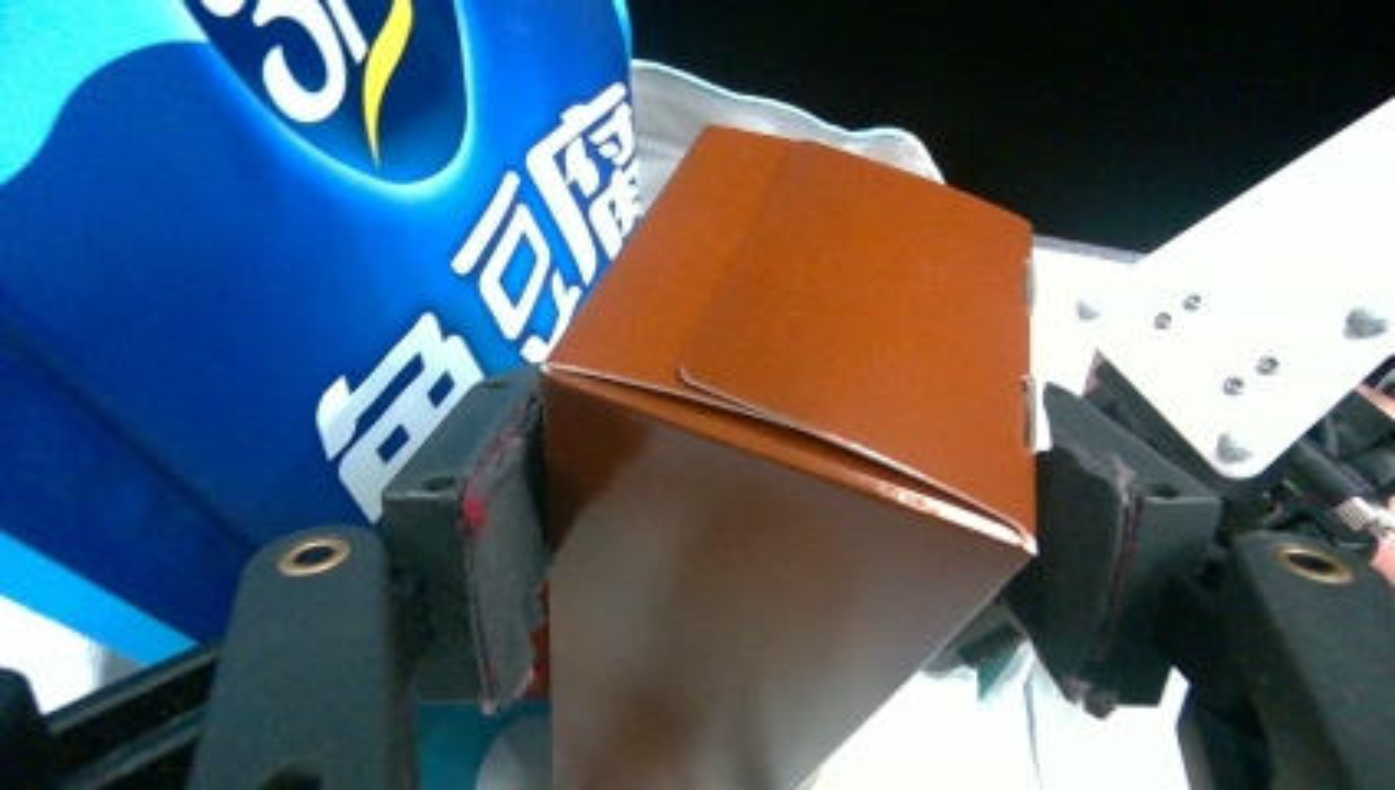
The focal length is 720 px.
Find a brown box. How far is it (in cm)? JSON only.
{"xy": [791, 505], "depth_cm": 7.7}
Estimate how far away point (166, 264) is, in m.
0.081
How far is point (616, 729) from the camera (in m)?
0.134
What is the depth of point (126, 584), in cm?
8.6
